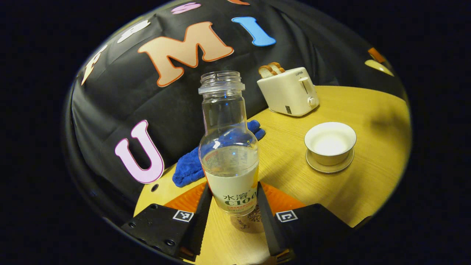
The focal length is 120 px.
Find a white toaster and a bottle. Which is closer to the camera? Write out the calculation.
White toaster: pixel (288, 90), depth ≈ 28.1 cm
Bottle: pixel (228, 152), depth ≈ 9.0 cm
Compare the depths: 9.0 < 28.1
Answer: bottle
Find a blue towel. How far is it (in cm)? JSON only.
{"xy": [188, 170], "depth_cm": 30.0}
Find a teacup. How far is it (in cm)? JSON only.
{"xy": [331, 137], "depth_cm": 16.1}
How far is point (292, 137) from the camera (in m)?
0.267
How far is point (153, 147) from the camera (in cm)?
40.1
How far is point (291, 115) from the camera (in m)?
0.365
